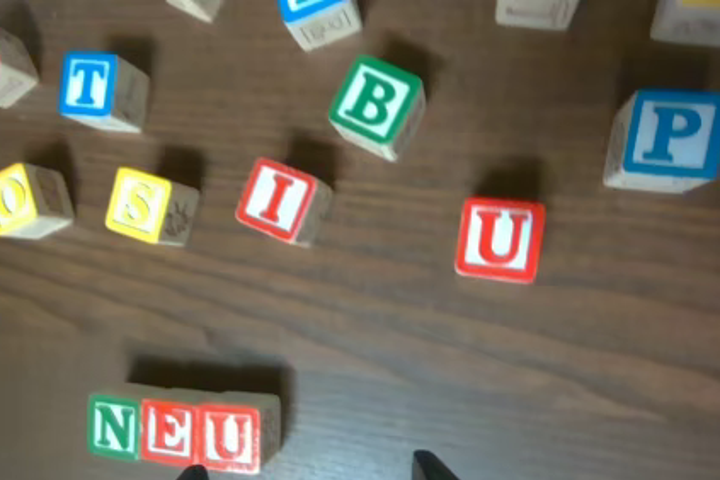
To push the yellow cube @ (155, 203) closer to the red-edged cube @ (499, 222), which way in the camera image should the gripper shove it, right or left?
right
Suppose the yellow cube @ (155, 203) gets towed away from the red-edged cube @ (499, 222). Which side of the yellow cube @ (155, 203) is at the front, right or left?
left
